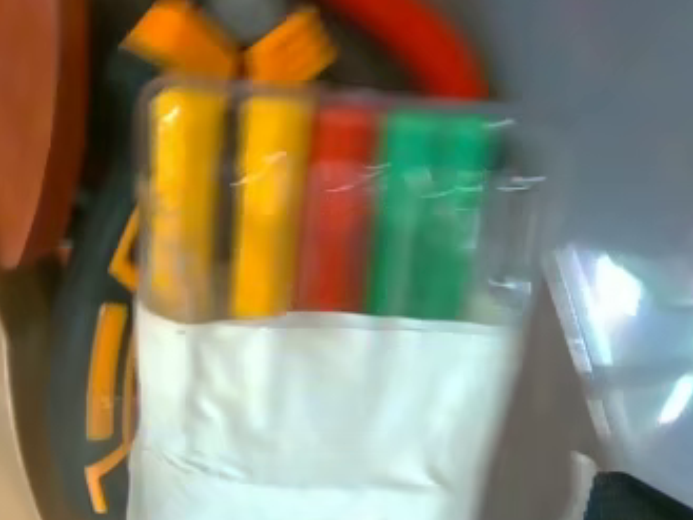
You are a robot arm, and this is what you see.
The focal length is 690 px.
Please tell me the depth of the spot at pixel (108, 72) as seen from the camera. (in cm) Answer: ~12cm
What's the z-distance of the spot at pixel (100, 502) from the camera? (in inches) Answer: ~6in
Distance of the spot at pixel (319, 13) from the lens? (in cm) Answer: ~14cm
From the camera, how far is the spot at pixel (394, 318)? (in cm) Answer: ~13cm
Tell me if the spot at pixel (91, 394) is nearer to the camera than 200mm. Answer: yes
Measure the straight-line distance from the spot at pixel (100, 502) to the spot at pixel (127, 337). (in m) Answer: ~0.04m
